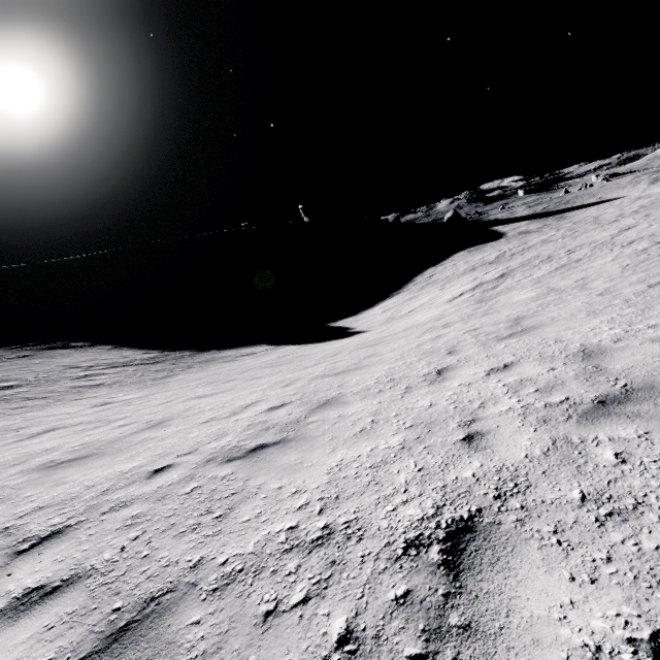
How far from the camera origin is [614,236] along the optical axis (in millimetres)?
18672

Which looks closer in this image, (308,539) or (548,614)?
(548,614)

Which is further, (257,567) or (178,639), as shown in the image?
(257,567)

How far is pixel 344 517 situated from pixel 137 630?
59.7 inches

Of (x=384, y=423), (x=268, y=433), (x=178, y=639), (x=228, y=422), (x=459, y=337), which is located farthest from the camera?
(x=459, y=337)

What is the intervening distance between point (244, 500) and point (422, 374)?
3.94 meters

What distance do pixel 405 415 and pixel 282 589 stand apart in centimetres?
273

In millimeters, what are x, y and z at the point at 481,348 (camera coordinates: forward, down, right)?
(6879, 376, 3149)

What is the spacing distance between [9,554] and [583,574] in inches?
194

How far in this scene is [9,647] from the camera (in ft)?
7.21

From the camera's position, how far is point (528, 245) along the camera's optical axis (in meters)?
29.0

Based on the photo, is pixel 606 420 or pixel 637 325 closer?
pixel 606 420

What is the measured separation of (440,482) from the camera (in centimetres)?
275

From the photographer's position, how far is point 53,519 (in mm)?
3877

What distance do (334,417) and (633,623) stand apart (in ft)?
13.1

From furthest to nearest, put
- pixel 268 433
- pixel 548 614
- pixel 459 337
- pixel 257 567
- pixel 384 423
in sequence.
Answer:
pixel 459 337 > pixel 268 433 > pixel 384 423 > pixel 257 567 > pixel 548 614

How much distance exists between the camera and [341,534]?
2.47 m

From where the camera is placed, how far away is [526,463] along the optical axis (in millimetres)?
2695

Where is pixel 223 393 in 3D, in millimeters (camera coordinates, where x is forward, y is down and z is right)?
(9625, 1850, -3113)

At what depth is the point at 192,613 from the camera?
2.15 m

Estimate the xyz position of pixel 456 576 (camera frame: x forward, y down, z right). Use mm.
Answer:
(1898, 1421, 727)

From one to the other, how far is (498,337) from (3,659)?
803cm

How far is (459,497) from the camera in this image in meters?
2.51
